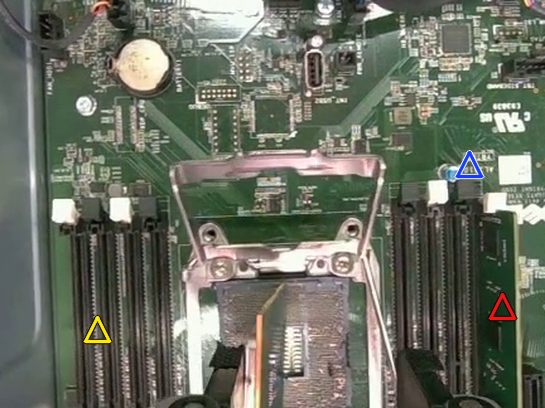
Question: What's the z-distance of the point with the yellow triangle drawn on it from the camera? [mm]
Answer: 202

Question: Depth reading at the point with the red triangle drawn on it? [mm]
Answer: 176

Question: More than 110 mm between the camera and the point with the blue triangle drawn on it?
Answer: Yes

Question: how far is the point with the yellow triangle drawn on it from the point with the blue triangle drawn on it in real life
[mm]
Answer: 162

